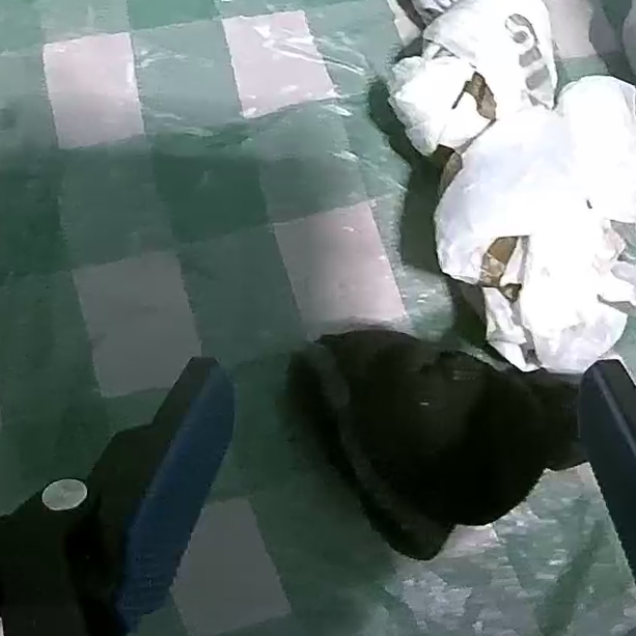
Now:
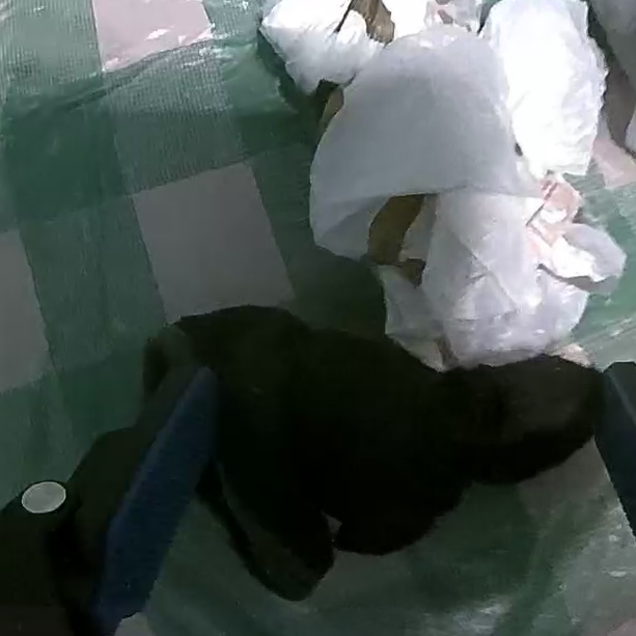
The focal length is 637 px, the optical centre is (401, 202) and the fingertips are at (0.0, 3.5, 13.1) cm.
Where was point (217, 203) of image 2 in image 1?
[344, 236]
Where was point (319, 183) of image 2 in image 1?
[445, 224]
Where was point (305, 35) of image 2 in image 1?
[429, 110]
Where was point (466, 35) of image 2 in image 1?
[549, 115]
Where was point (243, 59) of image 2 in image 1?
[360, 116]
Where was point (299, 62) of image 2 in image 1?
[421, 129]
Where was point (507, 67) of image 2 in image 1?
[576, 138]
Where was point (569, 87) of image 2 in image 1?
[622, 155]
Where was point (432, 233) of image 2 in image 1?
[526, 265]
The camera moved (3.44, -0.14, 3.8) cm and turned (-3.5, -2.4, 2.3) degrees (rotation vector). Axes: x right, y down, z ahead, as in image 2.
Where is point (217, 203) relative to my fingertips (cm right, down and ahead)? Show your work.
In image 1: (344, 236)
Lens distortion: small
Without the rotation = (344, 236) rotated by (3.5, 2.4, -2.3) degrees = (372, 199)
Disparity in x = 372 − 217 = 155 px
Pixels from centre = 372 − 401 = -29 px
Depth = (focal length × move right − pixels from centre × move ahead) ÷ disparity = (637 × 3.44 − (-29) × 3.8) ÷ 155 = (2191.28 − (-110.2)) ÷ 155 = 2301.48 ÷ 155 = 14.8 cm
Right of the camera = (x − centre x) × depth ÷ focal length = (217 − 401) × 14.8 ÷ 637 = -4.3 cm
Down from the camera = (y − centre y) × depth ÷ focal length = (203 − 202) × 14.8 ÷ 637 = 0.0 cm
Offset = (right, down, depth) − fingertips = (-4.3, 0.0, 14.8) − (0.0, 3.5, 13.1) = (-4.3, -3.5, 1.7) cm
Between the fingers? no
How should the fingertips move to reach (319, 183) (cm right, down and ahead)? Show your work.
In image 1: (445, 224)
Lens distortion: small
Without the rotation = (445, 224) rotated by (3.5, 2.4, -2.3) degrees = (472, 183)
Disparity in x = 472 − 319 = 153 px
Pixels from centre = 472 − 401 = 71 px
Depth = (focal length × move right − pixels from centre × move ahead) ÷ disparity = (637 × 3.44 − 71 × 3.8) ÷ 153 = (2191.28 − 269.8) ÷ 153 = 1921.48 ÷ 153 = 12.6 cm
Right of the camera = (x − centre x) × depth ÷ focal length = (319 − 401) × 12.6 ÷ 637 = -1.6 cm
Down from the camera = (y − centre y) × depth ÷ focal length = (183 − 202) × 12.6 ÷ 637 = -0.4 cm
Offset = (right, down, depth) − fingertips = (-1.6, -0.4, 12.6) − (0.0, 3.5, 13.1) = (-1.6, -3.9, -0.5) cm
Between the fingers? no
